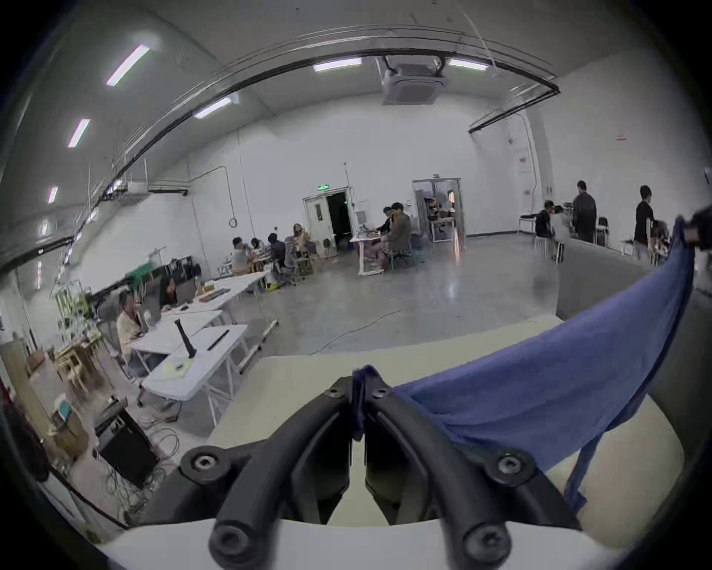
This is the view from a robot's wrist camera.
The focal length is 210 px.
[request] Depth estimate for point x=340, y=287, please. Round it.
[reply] approximately 391 cm
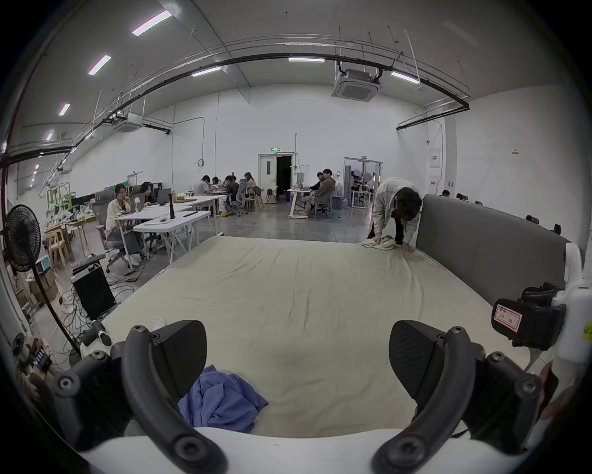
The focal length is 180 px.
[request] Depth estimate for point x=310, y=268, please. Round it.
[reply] approximately 105 cm
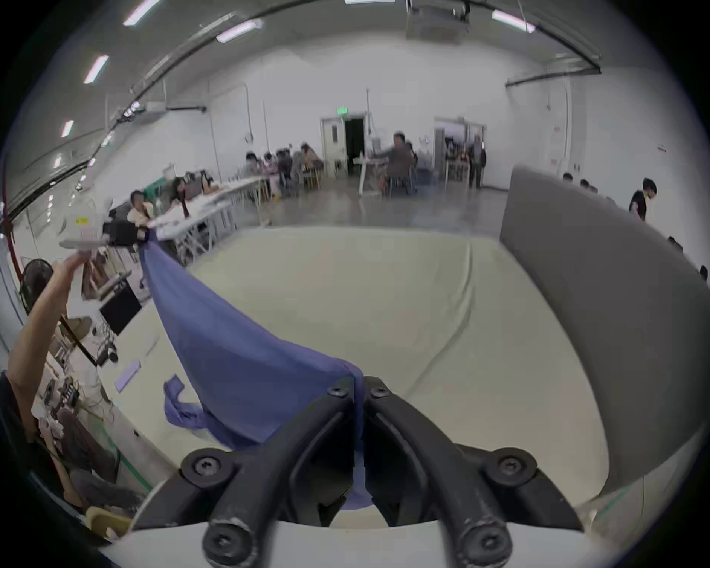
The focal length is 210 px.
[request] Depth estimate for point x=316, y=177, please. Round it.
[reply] approximately 499 cm
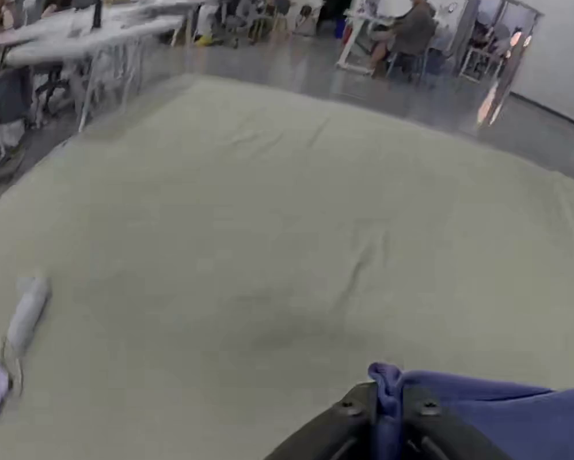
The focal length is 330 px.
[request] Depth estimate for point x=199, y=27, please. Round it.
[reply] approximately 400 cm
